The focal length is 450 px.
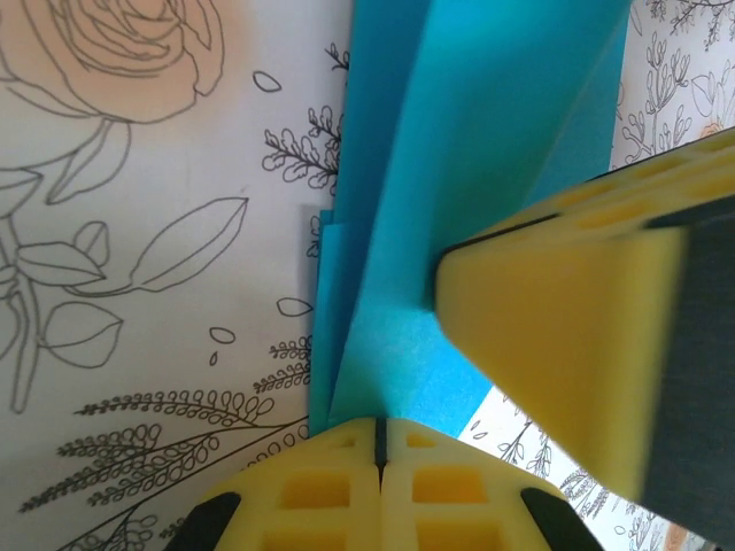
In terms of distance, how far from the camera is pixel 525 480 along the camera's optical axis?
6.5 centimetres

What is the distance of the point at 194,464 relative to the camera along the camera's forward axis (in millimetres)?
73

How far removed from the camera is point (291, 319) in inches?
3.12

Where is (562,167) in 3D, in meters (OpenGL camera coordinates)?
(0.047, 0.027, -0.110)

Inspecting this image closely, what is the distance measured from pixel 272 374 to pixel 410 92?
0.178 ft

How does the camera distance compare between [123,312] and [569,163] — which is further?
[569,163]

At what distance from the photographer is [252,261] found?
73 millimetres

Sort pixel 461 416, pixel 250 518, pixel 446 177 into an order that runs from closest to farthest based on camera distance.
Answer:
pixel 250 518 < pixel 446 177 < pixel 461 416

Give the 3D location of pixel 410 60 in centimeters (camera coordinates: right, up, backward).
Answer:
(0.7, 3.6, -7.5)

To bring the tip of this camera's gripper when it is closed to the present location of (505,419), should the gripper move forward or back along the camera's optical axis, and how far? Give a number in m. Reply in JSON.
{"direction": "forward", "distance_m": 0.032}

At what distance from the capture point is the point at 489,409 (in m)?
0.120

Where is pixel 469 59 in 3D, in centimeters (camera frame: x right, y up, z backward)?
(1.8, 3.9, -8.0)

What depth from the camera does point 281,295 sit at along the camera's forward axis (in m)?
0.077

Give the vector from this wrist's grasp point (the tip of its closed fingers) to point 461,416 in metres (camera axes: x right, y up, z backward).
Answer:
(0.020, 0.001, -0.014)

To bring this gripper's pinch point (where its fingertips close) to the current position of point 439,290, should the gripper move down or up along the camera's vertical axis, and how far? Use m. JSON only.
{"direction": "up", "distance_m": 0.032}

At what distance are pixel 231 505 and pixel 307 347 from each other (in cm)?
2.9

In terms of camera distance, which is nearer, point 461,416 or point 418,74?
point 418,74

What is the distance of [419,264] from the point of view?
85mm

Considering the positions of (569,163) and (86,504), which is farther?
(569,163)

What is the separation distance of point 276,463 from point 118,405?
2.5cm

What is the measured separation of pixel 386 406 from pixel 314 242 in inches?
1.47

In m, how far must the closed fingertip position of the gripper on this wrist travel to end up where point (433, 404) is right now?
0.014

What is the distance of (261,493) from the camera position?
64 millimetres

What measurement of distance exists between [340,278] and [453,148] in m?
0.032

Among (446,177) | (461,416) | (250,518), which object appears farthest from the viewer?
(461,416)

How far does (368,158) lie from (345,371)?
3.9 cm

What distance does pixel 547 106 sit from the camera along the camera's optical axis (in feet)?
0.307
